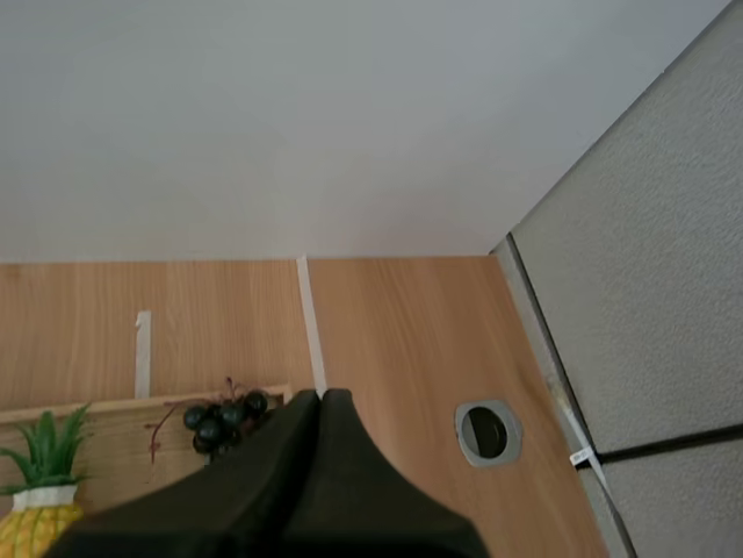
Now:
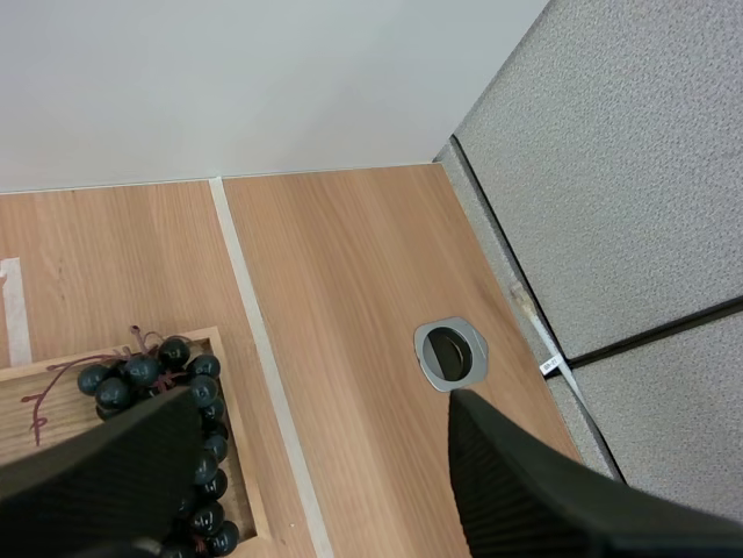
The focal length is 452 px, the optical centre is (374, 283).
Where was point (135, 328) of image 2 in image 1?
[228, 379]
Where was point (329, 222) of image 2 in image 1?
[391, 302]
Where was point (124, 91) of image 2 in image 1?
[247, 197]
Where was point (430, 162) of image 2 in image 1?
[486, 254]
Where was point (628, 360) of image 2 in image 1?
[653, 464]
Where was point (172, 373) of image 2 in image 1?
[252, 420]
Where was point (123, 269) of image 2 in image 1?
[223, 328]
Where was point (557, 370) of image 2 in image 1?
[587, 462]
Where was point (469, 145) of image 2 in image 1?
[522, 244]
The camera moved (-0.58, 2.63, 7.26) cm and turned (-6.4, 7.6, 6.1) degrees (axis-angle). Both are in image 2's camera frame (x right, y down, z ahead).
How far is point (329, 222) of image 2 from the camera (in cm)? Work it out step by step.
Same point in image 1: (391, 302)
Lens distortion: small
Without the rotation = (391, 302) rotated by (6.4, -7.6, -6.1) degrees = (330, 253)
Disparity in y = 253 − 222 = 31 px
Pixels from centre = 253 − 283 = -30 px
Depth = (focal length × move down − pixels from centre × move ahead) / disparity = (452 × 2.63 − (-30) × 7.26) / 31 = (1188.76 − (-217.8)) / 31 = 1406.56 / 31 = 45.4 cm
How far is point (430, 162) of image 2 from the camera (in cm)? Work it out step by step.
Same point in image 1: (486, 254)
Lens distortion: small
Without the rotation = (486, 254) rotated by (6.4, -7.6, -6.1) degrees = (419, 195)
Disparity in y = 195 − 162 = 33 px
Pixels from centre = 195 − 283 = -88 px
Depth = (focal length × move down − pixels from centre × move ahead) / disparity = (452 × 2.63 − (-88) × 7.26) / 33 = (1188.76 − (-638.88)) / 33 = 1827.64 / 33 = 55.4 cm
